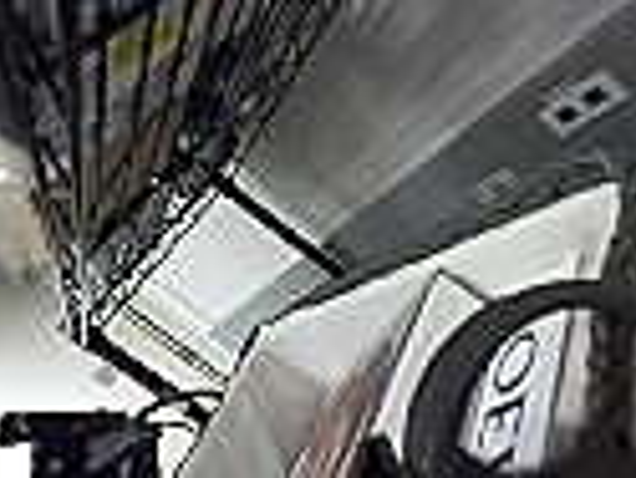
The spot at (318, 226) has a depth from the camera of 84 centimetres.
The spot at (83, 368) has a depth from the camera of 264 centimetres.
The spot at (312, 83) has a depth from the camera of 60 centimetres.
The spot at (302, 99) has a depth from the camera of 63 centimetres.
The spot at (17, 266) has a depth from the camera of 235 centimetres.
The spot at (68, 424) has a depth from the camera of 40 centimetres.
